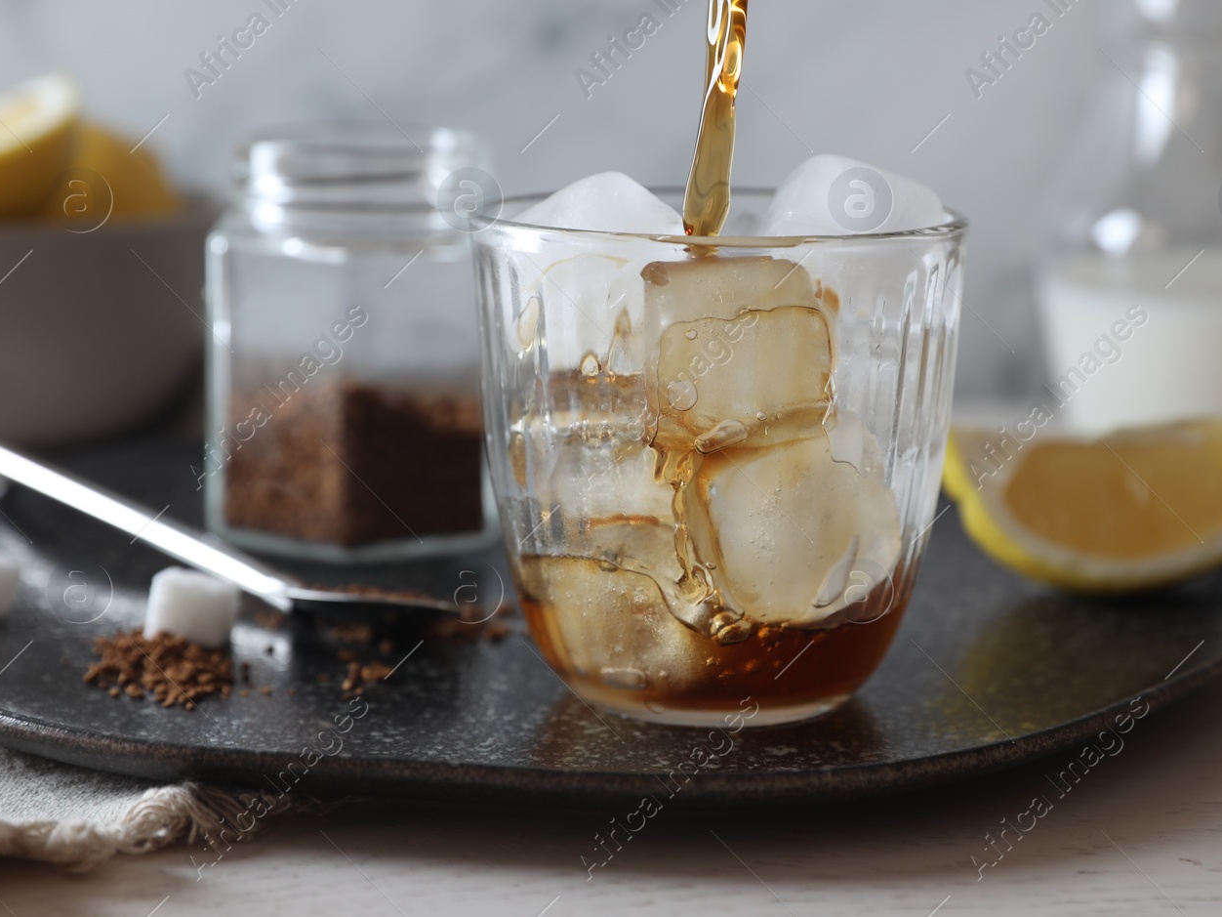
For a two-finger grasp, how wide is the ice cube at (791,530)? About 3.4 cm.
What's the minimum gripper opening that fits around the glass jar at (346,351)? About 5.8 cm.
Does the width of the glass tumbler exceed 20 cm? Nope.
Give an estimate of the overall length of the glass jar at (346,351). About 9.4 cm.
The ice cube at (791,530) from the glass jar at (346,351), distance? About 16.5 cm.
